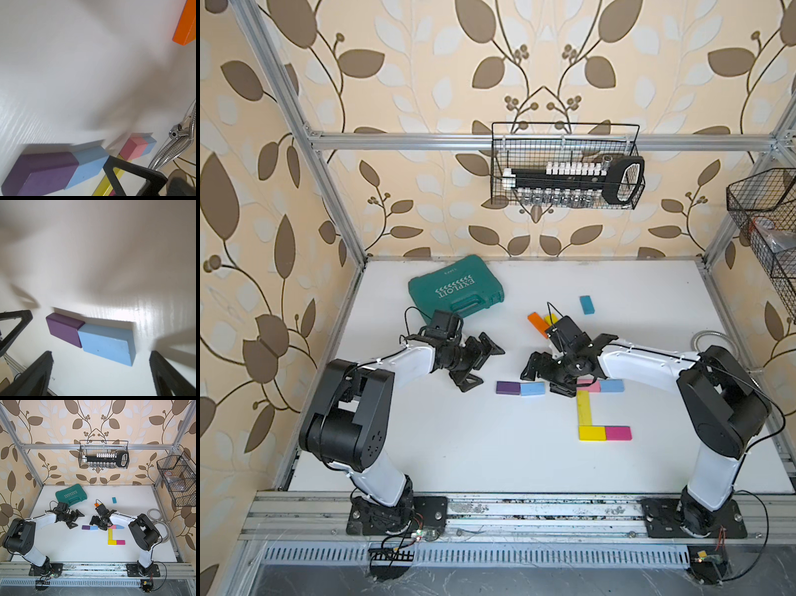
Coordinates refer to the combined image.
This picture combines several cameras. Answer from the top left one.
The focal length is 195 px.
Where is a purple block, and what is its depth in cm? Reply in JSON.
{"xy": [39, 178], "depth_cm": 13.6}
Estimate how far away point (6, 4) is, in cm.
7.9
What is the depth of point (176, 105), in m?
0.416
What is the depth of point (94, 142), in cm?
21.2
